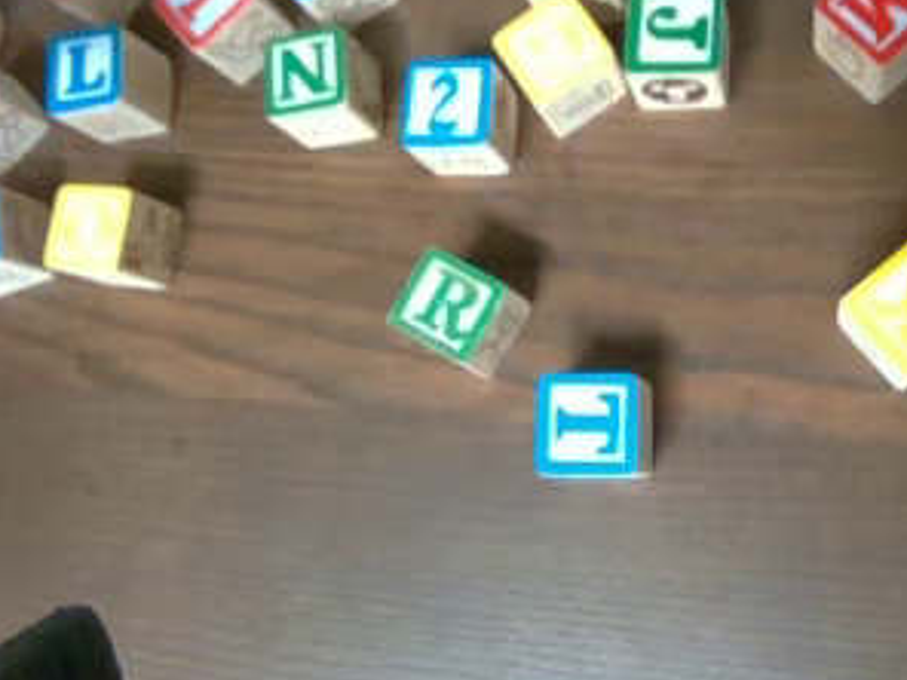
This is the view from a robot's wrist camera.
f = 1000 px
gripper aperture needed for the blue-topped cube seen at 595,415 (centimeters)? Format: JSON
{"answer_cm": 3.4}
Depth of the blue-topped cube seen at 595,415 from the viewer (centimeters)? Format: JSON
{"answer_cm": 29.3}
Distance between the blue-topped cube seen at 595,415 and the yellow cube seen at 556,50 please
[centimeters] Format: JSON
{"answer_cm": 11.7}
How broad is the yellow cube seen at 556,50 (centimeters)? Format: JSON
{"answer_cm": 3.0}
